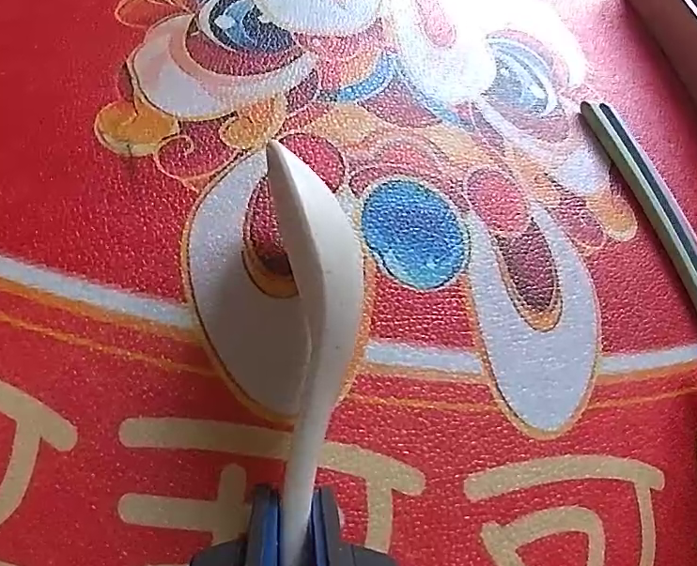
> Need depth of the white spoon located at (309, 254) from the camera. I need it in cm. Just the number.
13
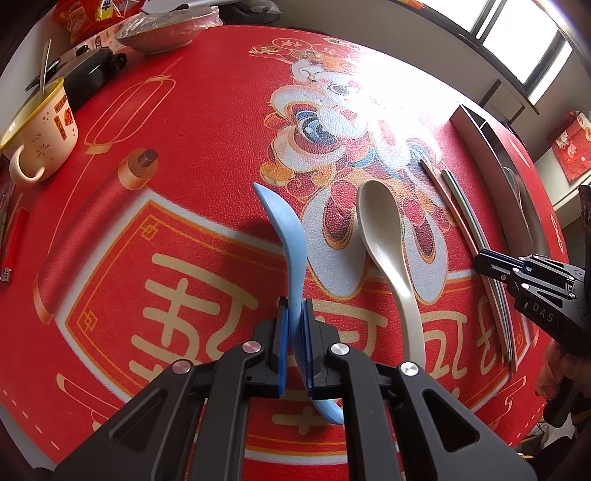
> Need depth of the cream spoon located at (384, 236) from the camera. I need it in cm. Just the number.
14
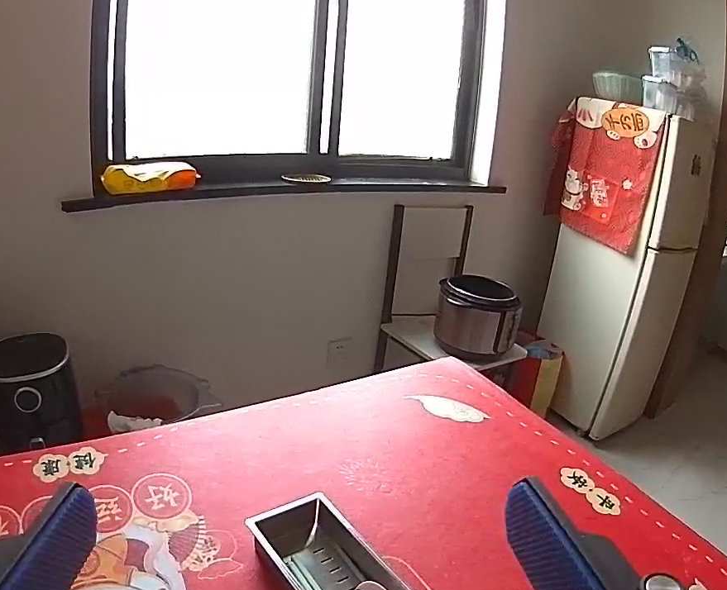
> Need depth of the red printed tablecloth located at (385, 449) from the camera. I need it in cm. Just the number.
69
